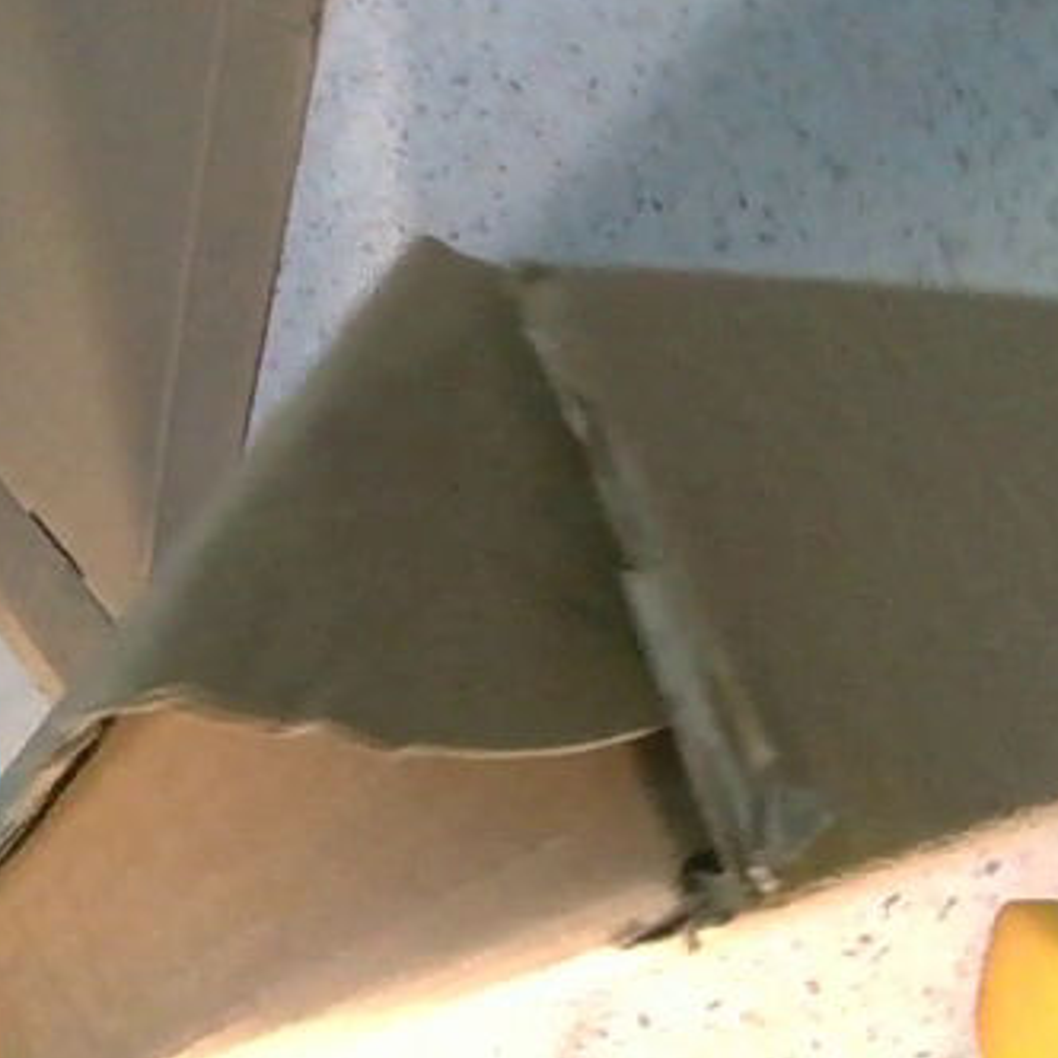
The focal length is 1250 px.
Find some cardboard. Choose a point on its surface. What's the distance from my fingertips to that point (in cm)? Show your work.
Where the fingertips would meet: at (482, 973), depth ~ 9.3 cm
Cardboard: at (951, 562), depth ~ 11.2 cm
Ahead = object depth - fingertip depth = 11.2 - 9.3 = 1.9 cm
Right of the fingertips ~ 4.2 cm
Down from the fingertips ~ -3.0 cm
Straight-line distance = sqrt(ahead**2 + right**2 + down**2) = sqrt(1.9**2 + 4.2**2 + (-3.0)**2) = 5.5 cm
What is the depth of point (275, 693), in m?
0.079
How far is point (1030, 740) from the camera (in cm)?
10.8
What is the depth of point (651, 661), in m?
0.091
